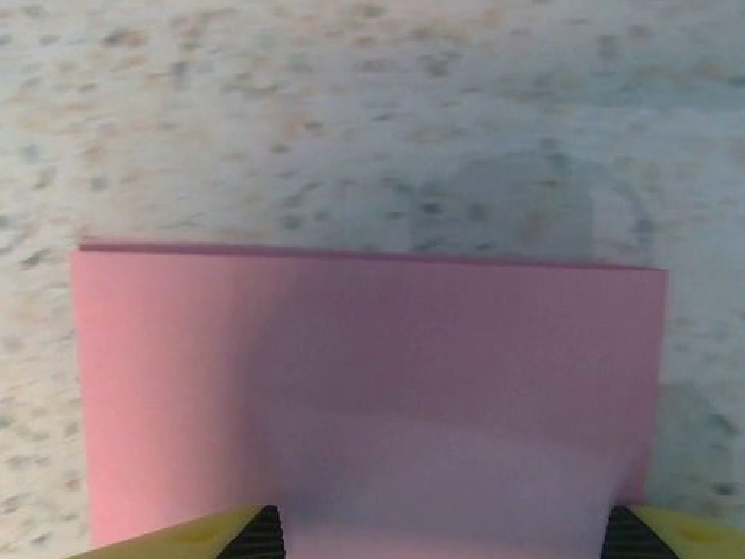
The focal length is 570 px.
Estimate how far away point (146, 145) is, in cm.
9.1
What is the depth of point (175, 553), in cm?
7.3
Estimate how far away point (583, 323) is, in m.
0.088
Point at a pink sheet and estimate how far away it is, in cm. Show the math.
Position in the image: (441, 419)
Opposite edges: (87, 447), (643, 476)
Size in pixels = sqrt((643 - 87)**2 + (476 - 447)**2) = 557 px
Physical size ~ 9.5 cm
Depth = focal length * physical size / size in pixels = 570 * 9.5 / 557 = 9.7 cm
